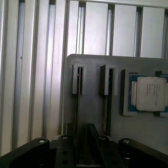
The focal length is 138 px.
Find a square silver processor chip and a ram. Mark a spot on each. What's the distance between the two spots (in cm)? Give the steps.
Square silver processor chip: at (149, 92), depth ≈ 16.7 cm
Ram: at (79, 84), depth ≈ 15.3 cm
Difference in the image plane ≈ 8.8 cm
Depth difference = 16.7 - 15.3 = 1.4 cm
Distance = √(difference in the image plane² + depth difference²) = √(8.8² + 1.4²) = 8.9 cm
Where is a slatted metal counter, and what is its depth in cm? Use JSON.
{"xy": [28, 70], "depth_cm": 18.3}
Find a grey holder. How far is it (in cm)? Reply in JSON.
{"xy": [93, 104], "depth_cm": 17.8}
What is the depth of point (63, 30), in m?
0.185
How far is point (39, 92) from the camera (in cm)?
18.5
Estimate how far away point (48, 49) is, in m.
0.186
